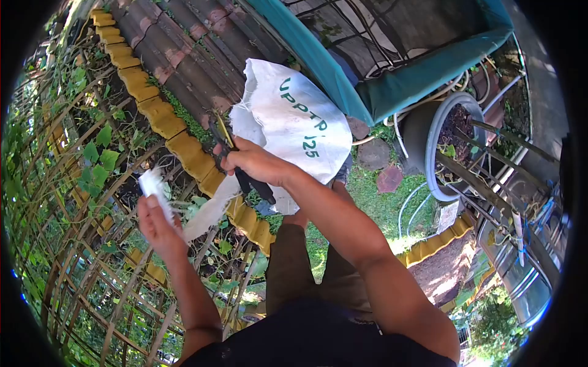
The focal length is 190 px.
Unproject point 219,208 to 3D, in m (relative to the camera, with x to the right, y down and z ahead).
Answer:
(-0.155, 0.066, 0.411)

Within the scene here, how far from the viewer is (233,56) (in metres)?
0.761

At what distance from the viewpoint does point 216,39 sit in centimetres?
70.7

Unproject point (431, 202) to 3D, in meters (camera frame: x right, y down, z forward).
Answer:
(1.145, 0.180, 1.160)

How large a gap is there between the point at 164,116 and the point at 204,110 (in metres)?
0.249

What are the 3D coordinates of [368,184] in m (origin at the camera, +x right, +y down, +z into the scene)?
(0.523, 0.030, 1.139)

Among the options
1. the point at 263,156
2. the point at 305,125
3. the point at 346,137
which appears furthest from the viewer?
the point at 346,137

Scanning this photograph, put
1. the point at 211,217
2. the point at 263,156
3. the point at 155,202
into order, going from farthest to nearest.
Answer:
the point at 211,217, the point at 263,156, the point at 155,202

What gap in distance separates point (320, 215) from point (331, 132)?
1.326ft

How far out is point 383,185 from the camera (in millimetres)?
1078

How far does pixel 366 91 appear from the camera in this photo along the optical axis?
1.814 feet

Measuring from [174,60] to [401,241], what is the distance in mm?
2153

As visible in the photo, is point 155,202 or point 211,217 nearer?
point 155,202

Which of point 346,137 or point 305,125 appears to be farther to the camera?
point 346,137

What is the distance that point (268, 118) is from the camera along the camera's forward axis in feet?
1.323

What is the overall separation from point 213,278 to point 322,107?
96.4cm

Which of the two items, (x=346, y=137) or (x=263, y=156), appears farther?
(x=346, y=137)

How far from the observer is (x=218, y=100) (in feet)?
2.905

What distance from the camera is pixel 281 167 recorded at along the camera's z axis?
0.303 meters

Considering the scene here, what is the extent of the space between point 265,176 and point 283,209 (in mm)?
239

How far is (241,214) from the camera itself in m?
1.193

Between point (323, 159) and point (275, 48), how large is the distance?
60.5 centimetres

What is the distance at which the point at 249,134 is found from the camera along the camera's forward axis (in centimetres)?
50.5
